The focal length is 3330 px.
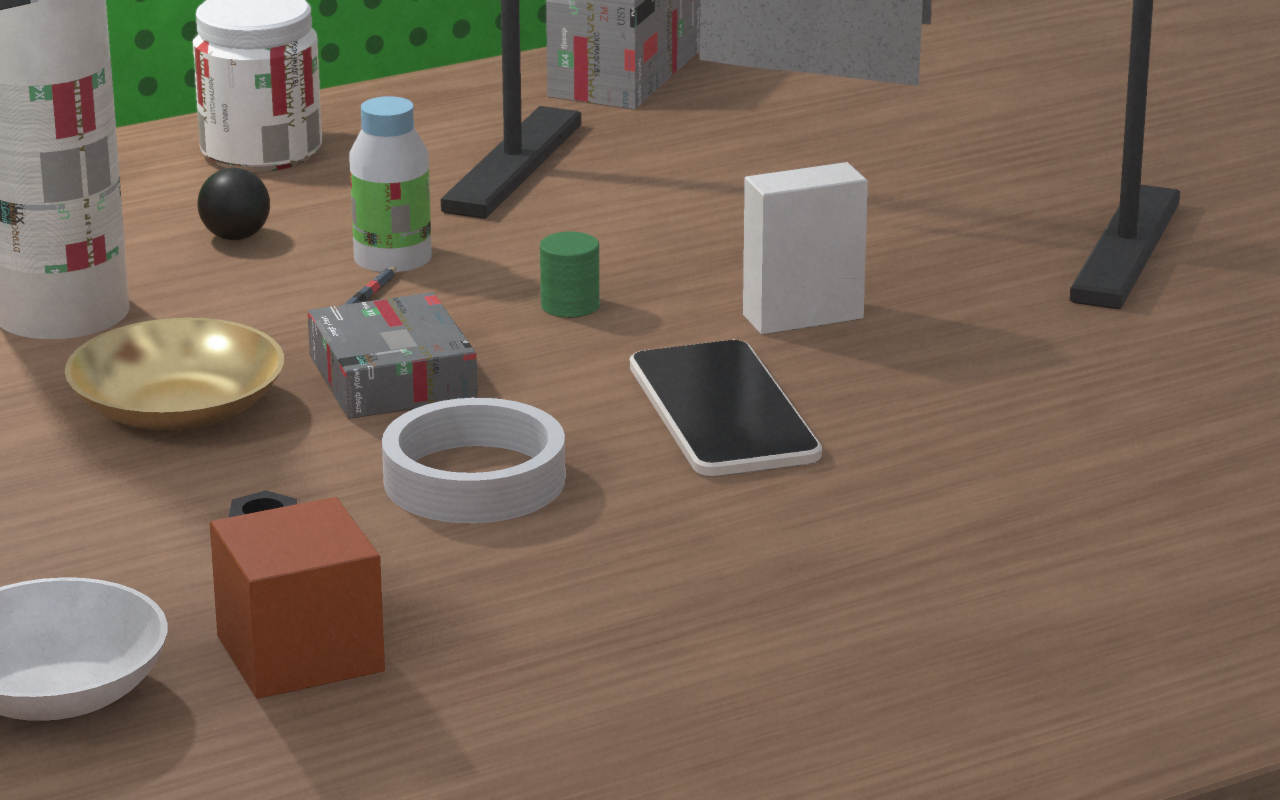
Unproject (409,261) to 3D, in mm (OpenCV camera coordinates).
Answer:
(-134, -80, 1931)

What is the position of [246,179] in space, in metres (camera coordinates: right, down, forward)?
(-0.231, -0.129, 1.954)

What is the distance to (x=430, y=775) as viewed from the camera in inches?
57.14

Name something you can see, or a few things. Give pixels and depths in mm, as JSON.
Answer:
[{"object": "cylinder", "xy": [569, 274], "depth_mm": 1862}, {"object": "box", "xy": [804, 247], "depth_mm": 1838}]

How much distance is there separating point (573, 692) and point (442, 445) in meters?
0.251

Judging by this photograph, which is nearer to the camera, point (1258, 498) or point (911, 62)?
point (1258, 498)

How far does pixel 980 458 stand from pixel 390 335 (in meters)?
0.323

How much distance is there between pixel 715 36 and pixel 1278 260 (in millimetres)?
355

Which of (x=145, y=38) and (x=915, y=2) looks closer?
(x=915, y=2)

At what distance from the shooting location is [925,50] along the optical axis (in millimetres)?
2258

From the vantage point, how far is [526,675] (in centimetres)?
152.6

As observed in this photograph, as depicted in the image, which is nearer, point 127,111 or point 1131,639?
point 1131,639

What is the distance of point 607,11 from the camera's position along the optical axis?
84.15 inches

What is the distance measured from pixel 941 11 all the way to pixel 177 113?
1.989 ft

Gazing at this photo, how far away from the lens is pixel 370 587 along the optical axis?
4.945ft

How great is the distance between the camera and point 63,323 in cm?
184.7

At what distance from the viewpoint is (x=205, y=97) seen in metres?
2.055

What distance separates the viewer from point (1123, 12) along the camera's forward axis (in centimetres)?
232.5
